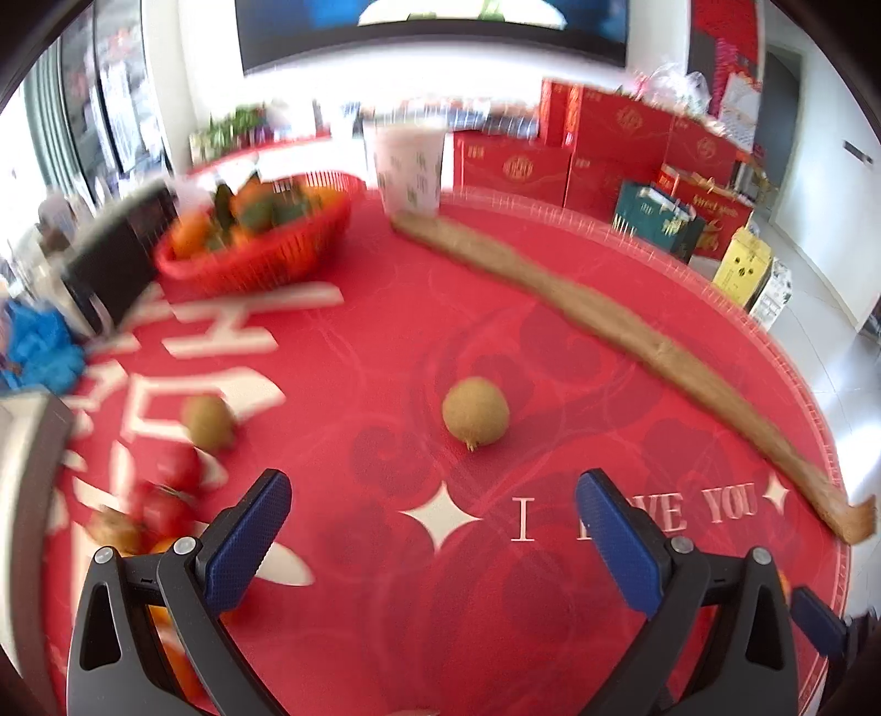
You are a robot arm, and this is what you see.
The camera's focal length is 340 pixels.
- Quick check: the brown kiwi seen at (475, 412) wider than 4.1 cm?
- no
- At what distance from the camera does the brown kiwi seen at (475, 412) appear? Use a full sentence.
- Relative to the camera, the brown kiwi seen at (475, 412) sits at a depth of 12.6 cm.
